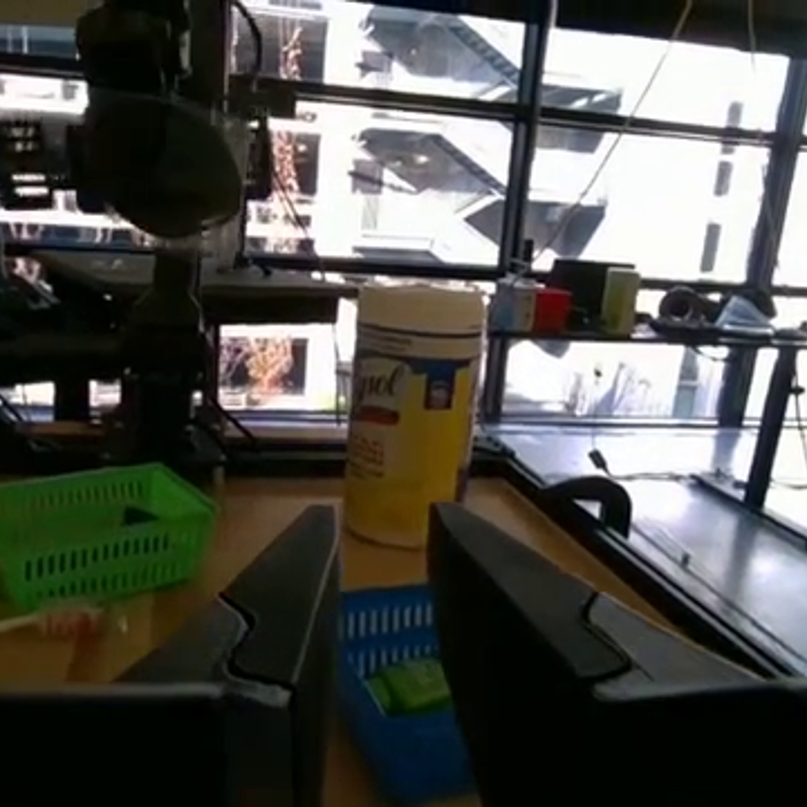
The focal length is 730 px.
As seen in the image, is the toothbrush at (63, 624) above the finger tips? no
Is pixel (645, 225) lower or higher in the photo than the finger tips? higher
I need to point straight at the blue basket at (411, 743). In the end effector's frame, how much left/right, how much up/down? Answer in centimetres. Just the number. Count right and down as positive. [+3.1, +21.4]
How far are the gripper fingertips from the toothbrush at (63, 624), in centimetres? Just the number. 39.4
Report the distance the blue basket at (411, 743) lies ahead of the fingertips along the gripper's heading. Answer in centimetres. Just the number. 16.8
